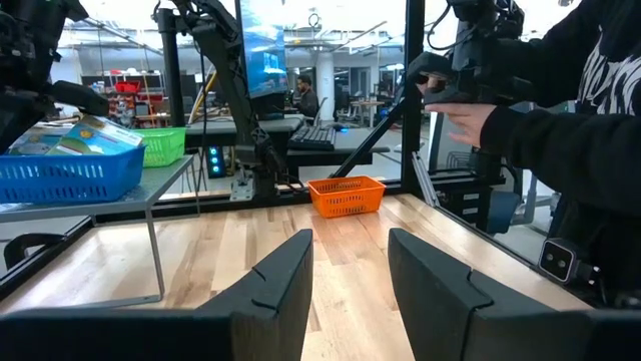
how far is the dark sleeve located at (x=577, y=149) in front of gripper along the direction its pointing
240 mm.

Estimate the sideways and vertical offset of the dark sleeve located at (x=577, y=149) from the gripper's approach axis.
Right by 261 mm and down by 28 mm.

